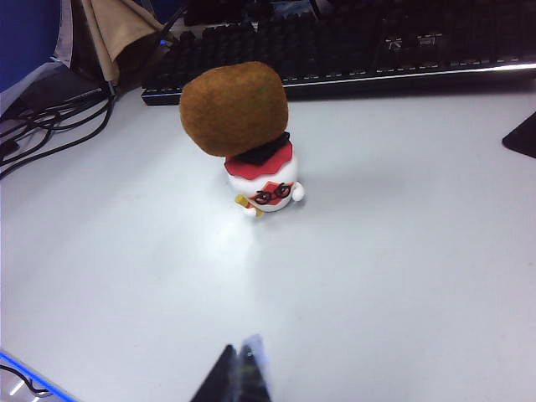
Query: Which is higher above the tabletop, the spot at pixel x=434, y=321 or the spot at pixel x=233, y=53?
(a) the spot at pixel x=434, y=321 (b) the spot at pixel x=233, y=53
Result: (b)
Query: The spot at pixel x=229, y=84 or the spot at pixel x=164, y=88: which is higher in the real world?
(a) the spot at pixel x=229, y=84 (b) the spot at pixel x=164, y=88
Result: (a)
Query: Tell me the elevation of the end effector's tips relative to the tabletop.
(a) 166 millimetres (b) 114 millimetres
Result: (b)
